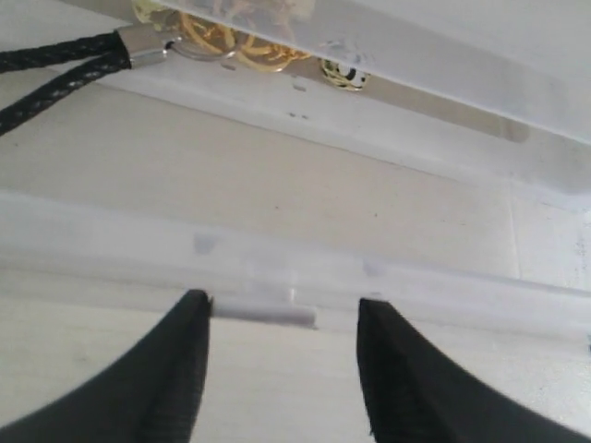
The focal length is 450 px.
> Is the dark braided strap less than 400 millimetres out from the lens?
Yes
